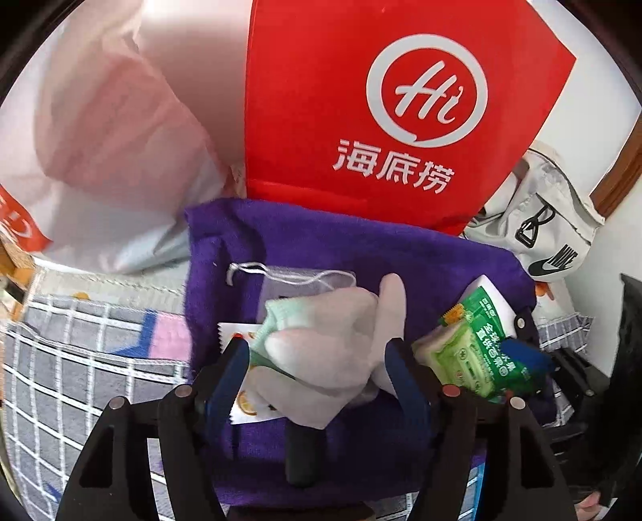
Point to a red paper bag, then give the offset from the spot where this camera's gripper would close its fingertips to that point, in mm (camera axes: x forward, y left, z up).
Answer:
[393,100], offset (-13, -48, 144)

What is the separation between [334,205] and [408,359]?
0.477 feet

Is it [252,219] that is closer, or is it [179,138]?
[179,138]

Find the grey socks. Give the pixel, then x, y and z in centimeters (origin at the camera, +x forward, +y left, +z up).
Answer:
[333,341], at (12.9, -0.9, -3.4)

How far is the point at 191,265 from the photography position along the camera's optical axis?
157mm

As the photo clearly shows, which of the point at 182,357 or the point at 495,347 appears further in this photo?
the point at 495,347

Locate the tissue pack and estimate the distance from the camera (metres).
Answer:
(454,361), 0.162 metres

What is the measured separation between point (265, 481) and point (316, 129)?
225 millimetres

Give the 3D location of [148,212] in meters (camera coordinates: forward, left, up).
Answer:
(0.130, 0.110, 0.043)

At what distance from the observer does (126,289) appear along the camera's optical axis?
0.164 meters

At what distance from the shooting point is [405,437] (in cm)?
15.1

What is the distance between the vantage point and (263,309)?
0.561 feet

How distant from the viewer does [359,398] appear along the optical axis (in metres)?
0.157

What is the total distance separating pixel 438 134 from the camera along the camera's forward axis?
0.135 metres

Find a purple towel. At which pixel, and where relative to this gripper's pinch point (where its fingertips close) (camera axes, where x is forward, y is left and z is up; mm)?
(361, 257), offset (86, -40, 54)

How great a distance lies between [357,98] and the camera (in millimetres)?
119

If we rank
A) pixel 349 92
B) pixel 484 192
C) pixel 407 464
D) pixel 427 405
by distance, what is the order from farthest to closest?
pixel 484 192 → pixel 407 464 → pixel 349 92 → pixel 427 405

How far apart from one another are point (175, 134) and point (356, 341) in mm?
173

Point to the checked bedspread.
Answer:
(80,361)

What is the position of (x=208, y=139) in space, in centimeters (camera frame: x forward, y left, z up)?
(15.6, 8.4, 10.8)

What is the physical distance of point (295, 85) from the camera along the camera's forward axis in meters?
0.113

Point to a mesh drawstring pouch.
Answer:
[289,281]

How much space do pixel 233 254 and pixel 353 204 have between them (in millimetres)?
106
